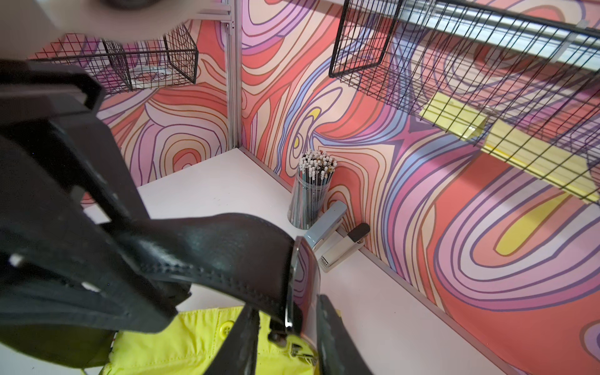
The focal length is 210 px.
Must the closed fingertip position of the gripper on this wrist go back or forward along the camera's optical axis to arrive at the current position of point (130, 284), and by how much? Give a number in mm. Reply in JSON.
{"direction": "back", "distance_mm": 20}

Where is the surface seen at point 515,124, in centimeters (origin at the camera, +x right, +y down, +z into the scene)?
(33.3, -8.6, 30.8)

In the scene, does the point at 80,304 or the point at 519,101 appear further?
the point at 519,101

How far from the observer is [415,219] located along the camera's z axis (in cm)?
46.5

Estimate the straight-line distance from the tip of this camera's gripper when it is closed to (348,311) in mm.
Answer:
419

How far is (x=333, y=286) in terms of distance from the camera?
475 mm

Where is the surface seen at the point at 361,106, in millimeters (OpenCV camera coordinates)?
(155, -163, 454)

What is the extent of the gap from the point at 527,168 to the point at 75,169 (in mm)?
297

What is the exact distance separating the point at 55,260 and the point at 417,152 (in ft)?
1.59

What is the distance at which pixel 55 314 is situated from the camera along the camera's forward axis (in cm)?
8.3

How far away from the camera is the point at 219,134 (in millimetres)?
746

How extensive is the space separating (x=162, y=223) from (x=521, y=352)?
663 millimetres

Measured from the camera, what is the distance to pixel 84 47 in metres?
0.41

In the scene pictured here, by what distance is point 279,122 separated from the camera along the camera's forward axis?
63.2 cm

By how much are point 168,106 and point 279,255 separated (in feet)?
2.07

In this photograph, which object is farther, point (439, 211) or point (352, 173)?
point (352, 173)

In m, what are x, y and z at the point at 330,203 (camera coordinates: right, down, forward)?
(0.118, 0.045, 0.607)

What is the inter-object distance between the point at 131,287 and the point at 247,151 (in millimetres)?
734

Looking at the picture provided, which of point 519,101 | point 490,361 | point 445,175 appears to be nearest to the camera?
point 519,101

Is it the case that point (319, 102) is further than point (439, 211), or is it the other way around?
point (319, 102)

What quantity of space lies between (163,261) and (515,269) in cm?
55.1

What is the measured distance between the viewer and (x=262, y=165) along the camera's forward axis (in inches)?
28.98

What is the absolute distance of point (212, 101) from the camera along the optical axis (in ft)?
2.19

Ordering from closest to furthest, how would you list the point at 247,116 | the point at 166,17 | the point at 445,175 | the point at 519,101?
the point at 166,17, the point at 519,101, the point at 445,175, the point at 247,116

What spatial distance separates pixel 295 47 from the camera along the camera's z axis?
504 millimetres

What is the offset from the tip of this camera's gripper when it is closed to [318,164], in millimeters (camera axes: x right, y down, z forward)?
(60, -96, 355)

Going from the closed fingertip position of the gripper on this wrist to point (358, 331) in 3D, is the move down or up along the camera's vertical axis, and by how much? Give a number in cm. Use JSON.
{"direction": "down", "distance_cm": 22.0}
